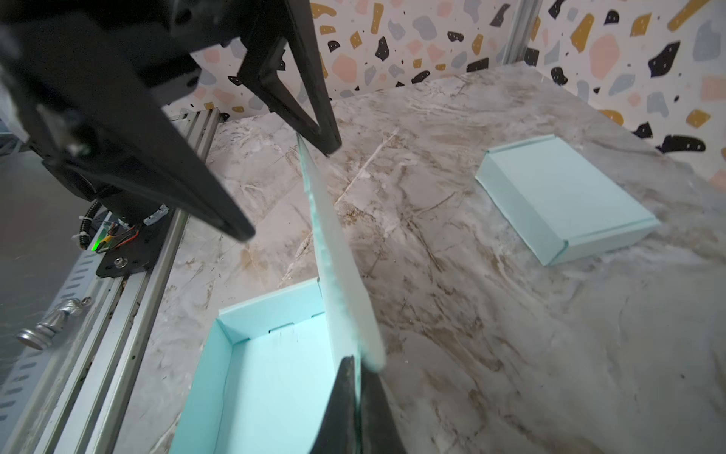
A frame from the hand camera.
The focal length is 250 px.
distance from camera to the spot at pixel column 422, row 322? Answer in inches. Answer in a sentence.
The camera is separated from the spot at pixel column 422, row 322 by 10.2 in.
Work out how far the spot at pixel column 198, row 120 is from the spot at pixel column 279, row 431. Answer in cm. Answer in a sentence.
The Euclidean distance from the spot at pixel column 198, row 120 to the spot at pixel column 279, row 431 measures 60.1 cm.
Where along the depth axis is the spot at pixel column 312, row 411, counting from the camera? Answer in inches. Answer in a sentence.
Seen from the camera, the spot at pixel column 312, row 411 lies at a depth of 8.0 in.
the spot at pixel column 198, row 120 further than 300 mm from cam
yep
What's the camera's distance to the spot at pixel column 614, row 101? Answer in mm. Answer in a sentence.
From where the picture was taken, the spot at pixel column 614, row 101 is about 443 mm away.
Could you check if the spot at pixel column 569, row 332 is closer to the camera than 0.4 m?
yep
